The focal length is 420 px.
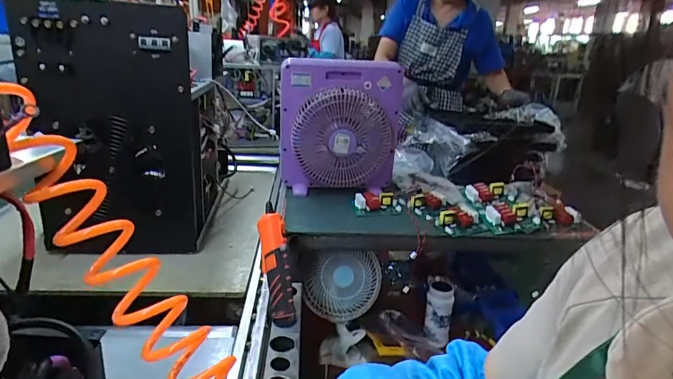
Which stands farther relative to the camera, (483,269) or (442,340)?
(483,269)

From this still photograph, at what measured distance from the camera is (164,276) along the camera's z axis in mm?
740

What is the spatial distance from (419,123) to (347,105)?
0.557 m

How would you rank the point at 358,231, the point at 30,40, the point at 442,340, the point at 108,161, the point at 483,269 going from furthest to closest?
the point at 483,269 > the point at 442,340 > the point at 358,231 > the point at 108,161 > the point at 30,40

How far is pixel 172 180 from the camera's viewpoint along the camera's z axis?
79.9 centimetres

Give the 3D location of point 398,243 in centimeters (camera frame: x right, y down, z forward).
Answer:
(14.4, 12.5, 98.6)

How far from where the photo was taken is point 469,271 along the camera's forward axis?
1427mm

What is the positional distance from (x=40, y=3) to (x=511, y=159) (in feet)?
3.679

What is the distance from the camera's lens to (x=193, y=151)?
2.707 ft

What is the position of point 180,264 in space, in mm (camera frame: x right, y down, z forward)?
(-295, 142, 801)

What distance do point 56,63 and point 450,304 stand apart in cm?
104.1

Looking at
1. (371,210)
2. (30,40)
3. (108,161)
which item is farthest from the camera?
(371,210)

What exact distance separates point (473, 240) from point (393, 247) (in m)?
0.183

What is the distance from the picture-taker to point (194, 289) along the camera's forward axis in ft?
2.459

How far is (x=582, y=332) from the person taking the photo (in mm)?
241

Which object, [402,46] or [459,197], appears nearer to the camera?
[459,197]

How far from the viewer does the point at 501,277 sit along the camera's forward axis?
1.433 metres

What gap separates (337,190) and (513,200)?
0.455m

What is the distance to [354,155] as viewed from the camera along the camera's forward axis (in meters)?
1.081

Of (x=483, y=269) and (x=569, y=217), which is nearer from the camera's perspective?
(x=569, y=217)

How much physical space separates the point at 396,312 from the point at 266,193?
51.3cm

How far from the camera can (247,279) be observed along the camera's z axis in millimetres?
788

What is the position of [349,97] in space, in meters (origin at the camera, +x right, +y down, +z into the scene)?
(0.032, -0.222, 1.027)
